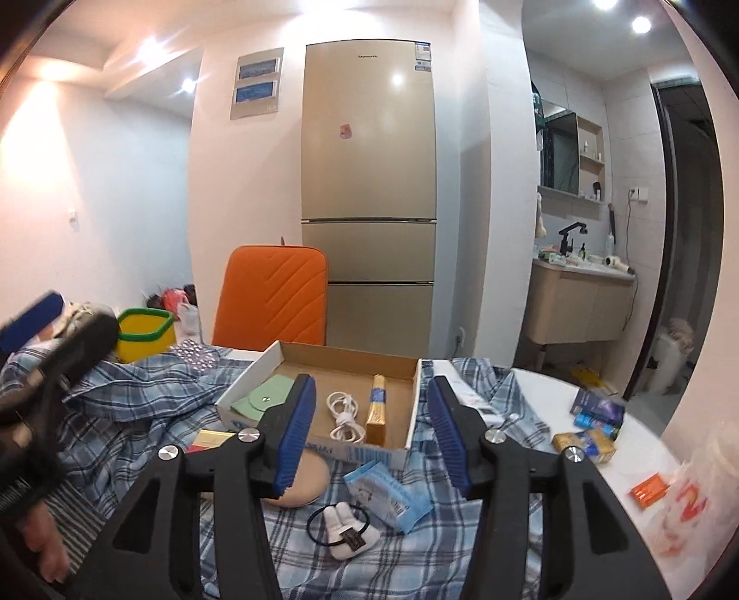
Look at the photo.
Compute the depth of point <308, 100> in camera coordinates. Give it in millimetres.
882 mm
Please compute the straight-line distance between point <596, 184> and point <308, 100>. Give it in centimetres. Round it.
187 cm
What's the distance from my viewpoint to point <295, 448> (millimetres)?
82 mm
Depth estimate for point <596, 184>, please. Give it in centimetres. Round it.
134 cm
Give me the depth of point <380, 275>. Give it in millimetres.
1115 mm
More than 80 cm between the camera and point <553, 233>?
yes
